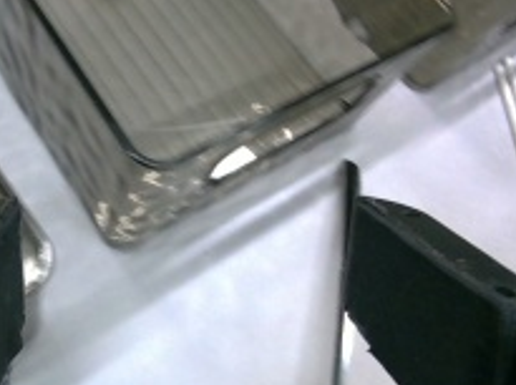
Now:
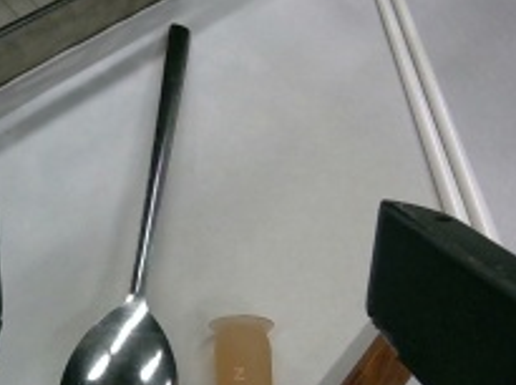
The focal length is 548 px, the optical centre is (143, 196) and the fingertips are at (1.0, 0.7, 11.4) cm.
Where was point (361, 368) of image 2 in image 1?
out of view
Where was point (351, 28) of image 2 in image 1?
[497, 179]
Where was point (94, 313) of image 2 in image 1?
out of view
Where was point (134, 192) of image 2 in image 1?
[319, 323]
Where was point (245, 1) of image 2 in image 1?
[404, 141]
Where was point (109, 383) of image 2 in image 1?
out of view
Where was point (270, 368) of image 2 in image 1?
out of view
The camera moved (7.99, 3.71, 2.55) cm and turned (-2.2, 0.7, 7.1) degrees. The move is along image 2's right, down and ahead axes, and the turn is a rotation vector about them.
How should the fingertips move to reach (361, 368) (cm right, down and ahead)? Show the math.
Match in image 1: out of view, so can't triangulate
Depth ≈ 18.2 cm
Right of the camera = (x - centre x) * depth / focal length = (361 - 143) * 18.2 / 548 = 7.2 cm
Down from the camera = (y - centre y) * depth / focal length = (368 - 196) * 18.2 / 548 = 5.7 cm
From the fingertips = (right, down, depth) - fingertips = (7.2, 5.7, 18.2) - (1.0, 0.7, 11.4) = (6.2, 5.0, 6.8) cm
Between the fingers? no
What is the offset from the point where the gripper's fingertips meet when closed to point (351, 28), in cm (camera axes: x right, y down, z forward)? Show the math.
Match in image 1: (497, 179)
Lens distortion: small
Corrected for the turn = (497, 179) rotated by (2.2, -0.7, -7.1) degrees = (483, 115)
Parallax in x = 483 - 351 = 132 px
Pixels from centre = 483 - 143 = 340 px
Depth = (focal length * move right - pixels from centre * move ahead) / parallax = (548 * 7.99 - 340 * 2.55) / 132 = (4378.52 - 867) / 132 = 3511.52 / 132 = 26.6 cm
Right of the camera = (x - centre x) * depth / focal length = (351 - 143) * 26.6 / 548 = 10.1 cm
Down from the camera = (y - centre y) * depth / focal length = (28 - 196) * 26.6 / 548 = -8.2 cm
From the fingertips = (right, down, depth) - fingertips = (10.1, -8.2, 26.6) - (1.0, 0.7, 11.4) = (9.1, -8.9, 15.2) cm
Between the fingers? no
